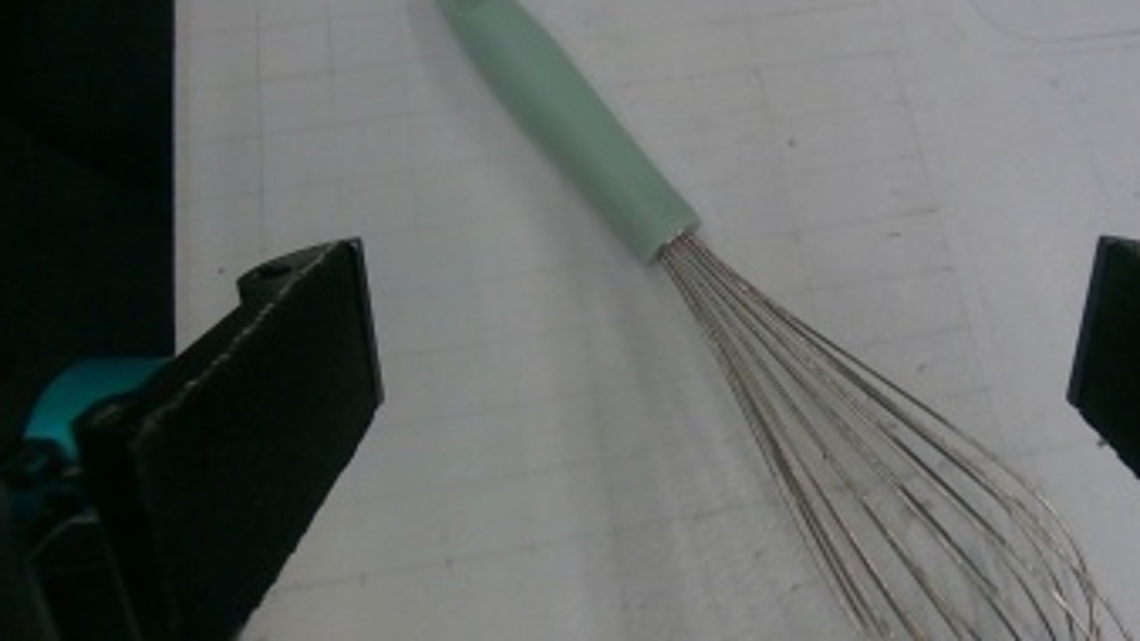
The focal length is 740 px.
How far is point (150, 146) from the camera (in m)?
0.347
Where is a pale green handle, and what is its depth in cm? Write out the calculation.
Pixel: (541, 89)
Edge pixels: (526, 126), (583, 79)
Apparent span = sqrt((583 - 526)**2 + (126 - 79)**2) = 74 px
Physical span ~ 2.3 cm
Depth = focal length * physical span / apparent span = 740 * 2.3 / 74 = 23.0 cm
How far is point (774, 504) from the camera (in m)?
0.212
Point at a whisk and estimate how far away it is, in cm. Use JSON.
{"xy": [946, 548], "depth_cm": 21.0}
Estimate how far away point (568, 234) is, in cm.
23.3
